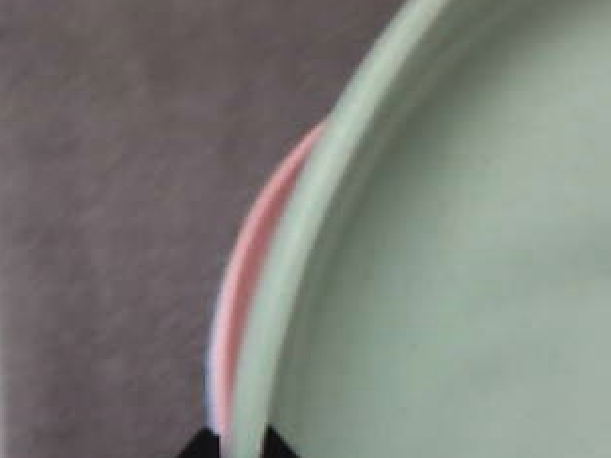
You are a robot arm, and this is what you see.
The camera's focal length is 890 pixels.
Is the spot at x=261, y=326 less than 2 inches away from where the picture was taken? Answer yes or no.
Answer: no
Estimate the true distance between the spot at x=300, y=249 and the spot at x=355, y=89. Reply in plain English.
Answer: I get 0.8 inches.
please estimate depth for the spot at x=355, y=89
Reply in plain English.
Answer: It's 4.0 inches away.
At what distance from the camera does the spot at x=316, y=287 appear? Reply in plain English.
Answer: About 4.6 inches.
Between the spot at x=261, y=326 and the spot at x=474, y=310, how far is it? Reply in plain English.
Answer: It's about 2.0 inches.
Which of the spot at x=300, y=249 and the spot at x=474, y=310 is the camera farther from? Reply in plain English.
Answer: The farther one is the spot at x=474, y=310.
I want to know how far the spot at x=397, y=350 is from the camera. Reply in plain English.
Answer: Looks like 5.1 inches.
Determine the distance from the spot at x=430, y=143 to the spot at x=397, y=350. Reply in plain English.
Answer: Approximately 1.2 inches.
